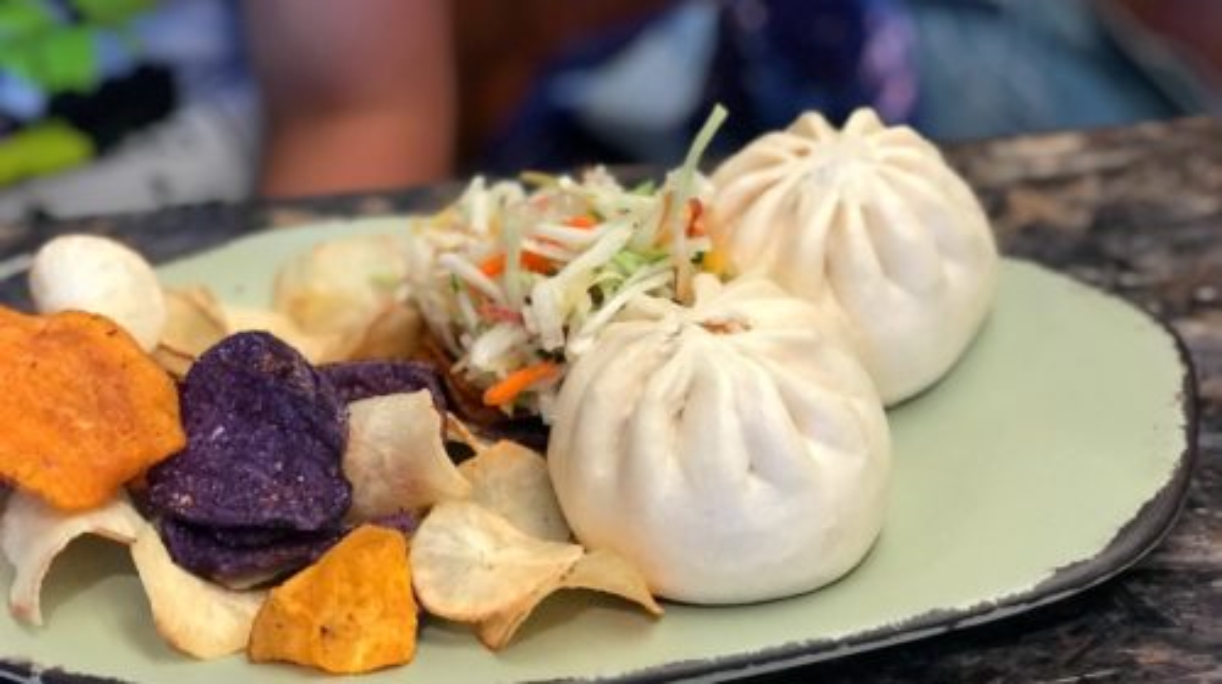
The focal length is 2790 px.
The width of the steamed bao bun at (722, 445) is 8 cm.
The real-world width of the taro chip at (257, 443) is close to 4 cm.
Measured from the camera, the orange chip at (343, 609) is 61 cm away.
